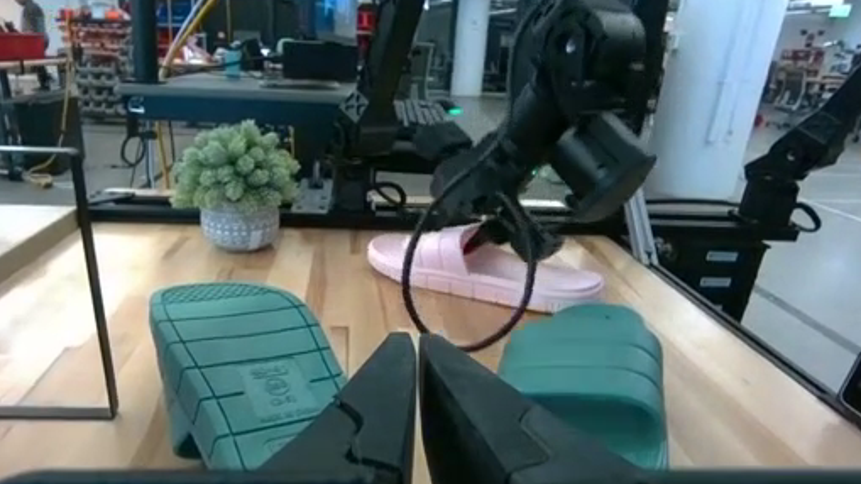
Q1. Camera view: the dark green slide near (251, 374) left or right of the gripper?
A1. Left, I think.

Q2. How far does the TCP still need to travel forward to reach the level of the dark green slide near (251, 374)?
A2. 17.1 cm in the pointing direction.

